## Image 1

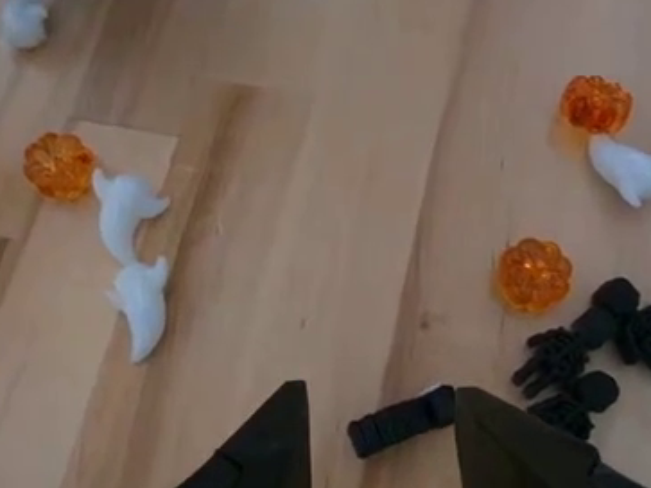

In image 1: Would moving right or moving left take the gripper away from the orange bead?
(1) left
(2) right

(1) left

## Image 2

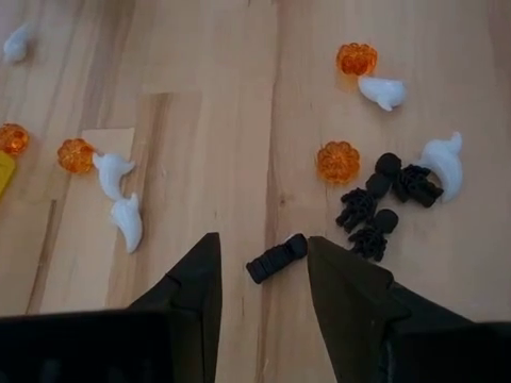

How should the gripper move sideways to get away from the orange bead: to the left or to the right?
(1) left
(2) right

(1) left

